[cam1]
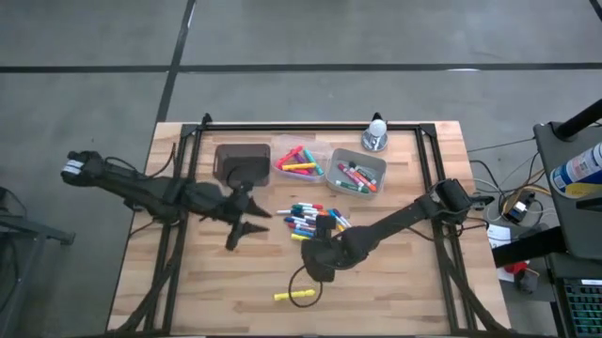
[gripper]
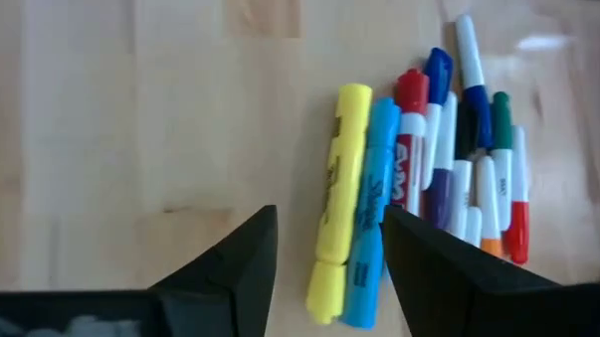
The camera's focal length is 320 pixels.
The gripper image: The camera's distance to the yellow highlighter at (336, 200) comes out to 6.2 in.
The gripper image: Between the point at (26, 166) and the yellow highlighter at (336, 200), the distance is 5.5 in.
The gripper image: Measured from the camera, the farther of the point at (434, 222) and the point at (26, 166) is the point at (434, 222).
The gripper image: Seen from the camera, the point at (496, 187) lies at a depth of 7.6 in.
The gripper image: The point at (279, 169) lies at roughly 6.7 in from the camera.
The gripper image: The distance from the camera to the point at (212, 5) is 6.9 in.
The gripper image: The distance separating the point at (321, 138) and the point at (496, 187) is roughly 4.4 in.
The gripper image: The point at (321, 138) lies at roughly 7.1 in from the camera.
